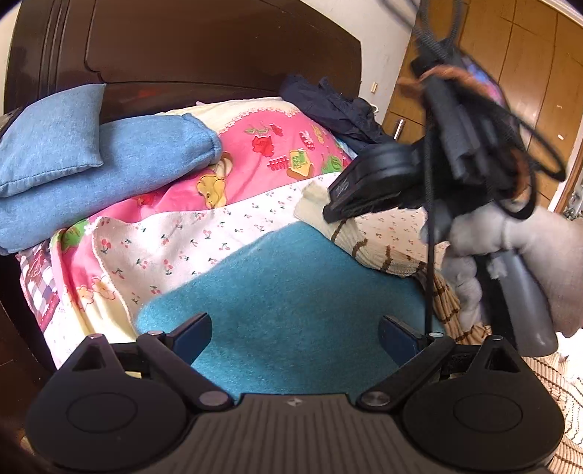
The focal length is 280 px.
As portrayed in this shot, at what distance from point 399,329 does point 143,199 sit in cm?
33.0

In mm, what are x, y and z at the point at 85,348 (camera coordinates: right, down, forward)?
(-71, 37, 69)

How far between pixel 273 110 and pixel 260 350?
1.872 feet

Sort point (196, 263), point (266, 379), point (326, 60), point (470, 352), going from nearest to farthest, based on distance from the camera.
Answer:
point (470, 352) → point (266, 379) → point (196, 263) → point (326, 60)

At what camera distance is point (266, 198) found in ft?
1.524

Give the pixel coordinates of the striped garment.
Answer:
(370, 251)

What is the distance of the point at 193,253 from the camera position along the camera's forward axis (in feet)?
1.047

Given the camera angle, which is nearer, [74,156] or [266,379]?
[266,379]

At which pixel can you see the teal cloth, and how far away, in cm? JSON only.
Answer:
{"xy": [292, 284], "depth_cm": 23.4}

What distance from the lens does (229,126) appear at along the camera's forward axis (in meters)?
0.523

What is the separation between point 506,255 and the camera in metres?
0.116

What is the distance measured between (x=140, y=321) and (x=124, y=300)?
34mm

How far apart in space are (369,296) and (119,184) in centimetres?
30.6

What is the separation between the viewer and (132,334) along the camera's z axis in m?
0.161

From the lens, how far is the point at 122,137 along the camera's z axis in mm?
302

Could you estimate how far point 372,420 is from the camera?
0.049m

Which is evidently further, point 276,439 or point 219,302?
point 219,302

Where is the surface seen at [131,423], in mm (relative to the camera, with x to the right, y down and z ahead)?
(-35, 40, 42)

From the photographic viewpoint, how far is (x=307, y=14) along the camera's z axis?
835 millimetres
